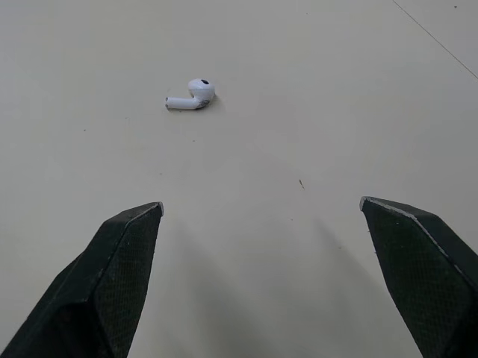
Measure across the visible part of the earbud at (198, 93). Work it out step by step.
Real span ≈ 2.7 cm
Opposite edges: (174, 110), (212, 84)
Span in the image = √((212 - 174)² + (110 - 84)²) = 46 px
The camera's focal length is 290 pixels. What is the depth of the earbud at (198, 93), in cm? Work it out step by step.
Distance from the camera = focal length × real span / span in the image = 290 × 2.7 / 46 = 17.0 cm
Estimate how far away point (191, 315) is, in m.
0.11
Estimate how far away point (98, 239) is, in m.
0.07
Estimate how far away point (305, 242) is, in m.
0.14
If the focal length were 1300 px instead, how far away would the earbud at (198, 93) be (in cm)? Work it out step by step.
Distance from the camera = focal length × real span / span in the image = 1300 × 2.7 / 46 = 76.3 cm
